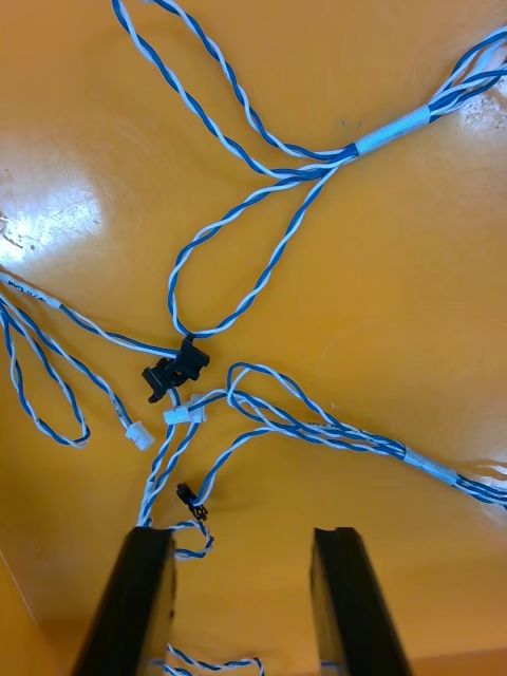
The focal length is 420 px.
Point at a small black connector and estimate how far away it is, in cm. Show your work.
Pixel: (174, 370)
Edges: (151, 389), (201, 351)
Apparent span = sqrt((201 - 151)**2 + (389 - 351)**2) = 63 px
Physical span ~ 1.9 cm
Distance = focal length * physical span / apparent span = 420 * 1.9 / 63 = 12.7 cm
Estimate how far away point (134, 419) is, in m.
0.140
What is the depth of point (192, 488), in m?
0.148
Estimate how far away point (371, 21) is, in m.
0.105
